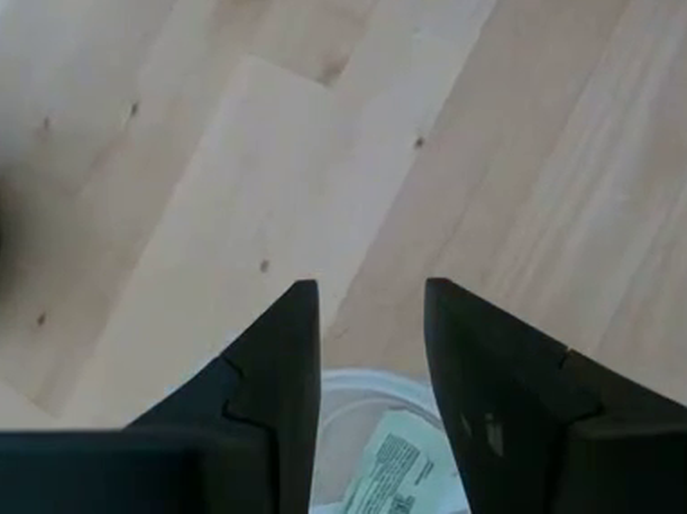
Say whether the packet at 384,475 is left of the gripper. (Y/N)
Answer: N.
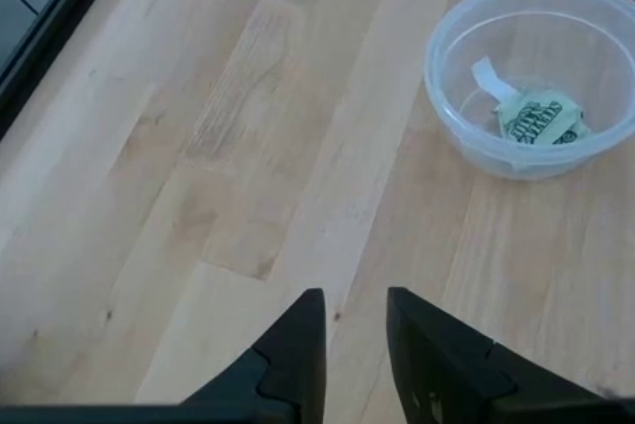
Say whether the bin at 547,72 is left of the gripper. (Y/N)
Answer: N.
